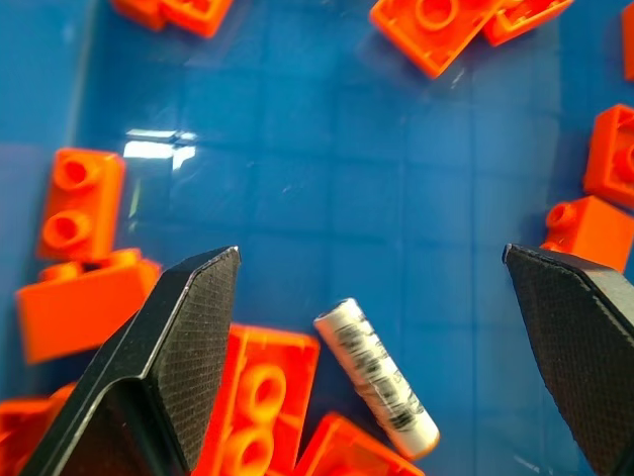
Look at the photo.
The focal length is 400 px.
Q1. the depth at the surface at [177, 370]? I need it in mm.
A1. 66

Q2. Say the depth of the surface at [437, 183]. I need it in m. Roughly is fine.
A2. 0.15

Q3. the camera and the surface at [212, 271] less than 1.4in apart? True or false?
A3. False.

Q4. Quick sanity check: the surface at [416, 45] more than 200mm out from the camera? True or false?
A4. False.

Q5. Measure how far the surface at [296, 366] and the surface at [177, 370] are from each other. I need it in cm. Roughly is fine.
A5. 6

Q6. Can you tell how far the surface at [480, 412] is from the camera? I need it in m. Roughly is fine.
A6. 0.14

